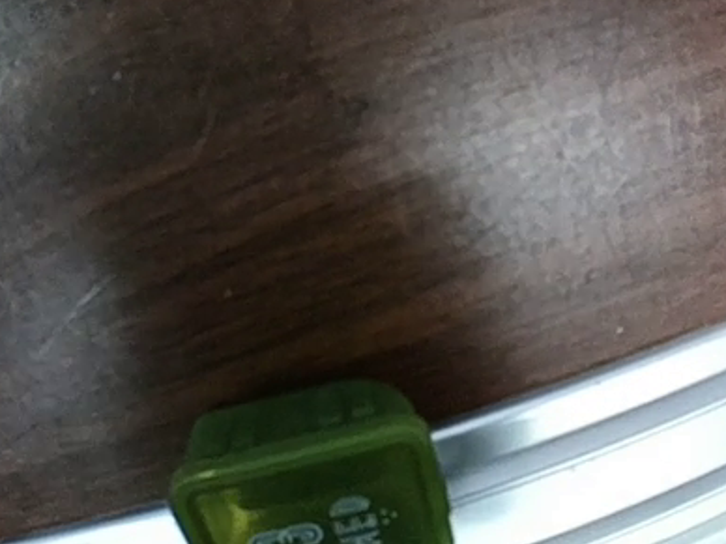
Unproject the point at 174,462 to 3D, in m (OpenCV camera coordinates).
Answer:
(-0.035, 0.035, 0.110)

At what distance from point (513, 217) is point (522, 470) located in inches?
2.11

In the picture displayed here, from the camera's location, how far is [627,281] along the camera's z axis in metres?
0.107

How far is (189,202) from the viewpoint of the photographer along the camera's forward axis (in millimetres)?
93

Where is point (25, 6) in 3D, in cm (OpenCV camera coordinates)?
(-4.9, -3.9, 7.8)

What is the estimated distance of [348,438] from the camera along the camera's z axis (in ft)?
0.295

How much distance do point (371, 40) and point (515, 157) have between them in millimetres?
29

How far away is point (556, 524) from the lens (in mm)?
127

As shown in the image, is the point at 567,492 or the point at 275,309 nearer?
the point at 275,309

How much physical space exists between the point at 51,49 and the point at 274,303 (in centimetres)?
5.3

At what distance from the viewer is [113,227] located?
0.092 meters

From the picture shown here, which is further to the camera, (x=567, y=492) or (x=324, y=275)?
(x=567, y=492)

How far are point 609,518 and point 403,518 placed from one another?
65mm

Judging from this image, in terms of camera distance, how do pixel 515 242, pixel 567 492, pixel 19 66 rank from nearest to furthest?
pixel 19 66, pixel 515 242, pixel 567 492

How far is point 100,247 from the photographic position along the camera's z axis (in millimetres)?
93

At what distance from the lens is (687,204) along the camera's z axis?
0.103 meters

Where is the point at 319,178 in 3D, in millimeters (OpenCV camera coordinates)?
(-7, -14, 94)

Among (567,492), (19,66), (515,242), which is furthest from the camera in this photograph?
(567,492)

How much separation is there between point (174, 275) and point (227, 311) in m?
0.010

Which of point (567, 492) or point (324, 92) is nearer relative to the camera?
point (324, 92)

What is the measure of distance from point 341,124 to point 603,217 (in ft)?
0.154

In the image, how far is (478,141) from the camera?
95 millimetres

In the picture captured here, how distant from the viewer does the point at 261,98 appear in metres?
0.088
